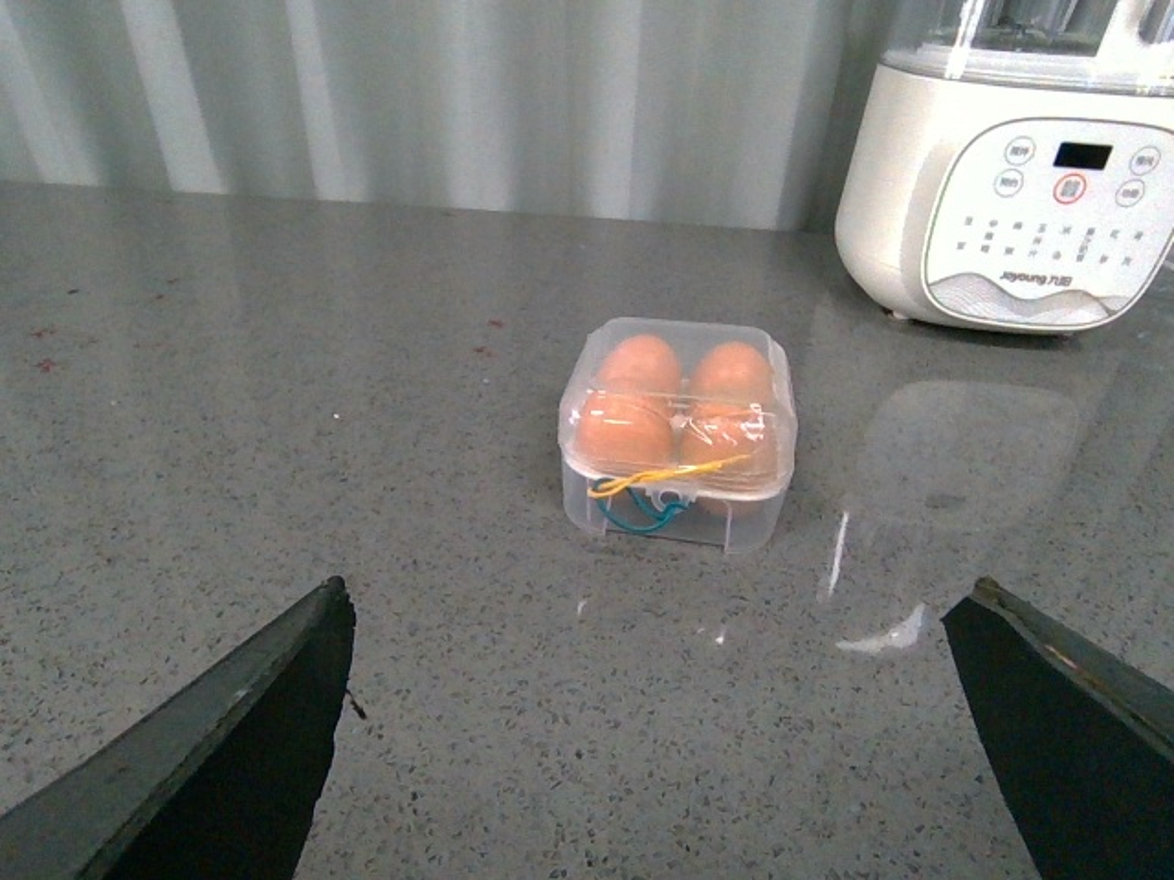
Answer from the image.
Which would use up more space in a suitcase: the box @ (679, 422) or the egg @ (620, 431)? the box
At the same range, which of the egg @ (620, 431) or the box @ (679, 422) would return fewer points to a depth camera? the egg
